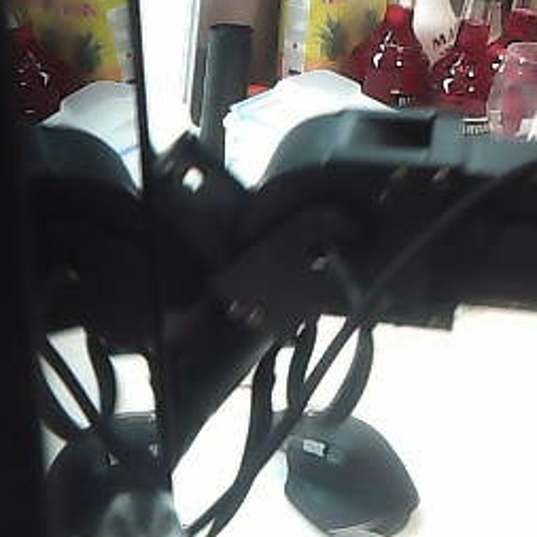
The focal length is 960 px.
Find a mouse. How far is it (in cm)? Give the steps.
Position in the image: (349, 480)
Opposite edges: (286, 470), (409, 475)
Span in pixels = sqrt((409 - 286)^2 + (475 - 470)^2) = 123 px
Actual span: about 8.4 cm
Distance = focal length * actual span / span in pixels = 960 * 8.4 / 123 = 65.6 cm
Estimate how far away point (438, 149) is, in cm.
29.5
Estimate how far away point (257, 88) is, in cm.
112.1
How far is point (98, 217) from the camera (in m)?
0.308
